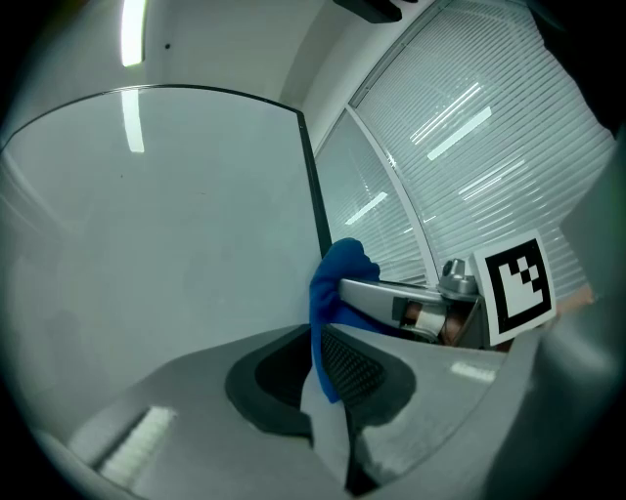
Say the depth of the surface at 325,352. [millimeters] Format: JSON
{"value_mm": 98}

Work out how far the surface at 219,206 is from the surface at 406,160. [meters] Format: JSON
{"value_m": 0.690}

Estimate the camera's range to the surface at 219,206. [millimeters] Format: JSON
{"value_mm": 150}

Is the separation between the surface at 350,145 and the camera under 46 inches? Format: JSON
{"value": true}

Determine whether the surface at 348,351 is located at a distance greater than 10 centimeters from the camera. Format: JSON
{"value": false}

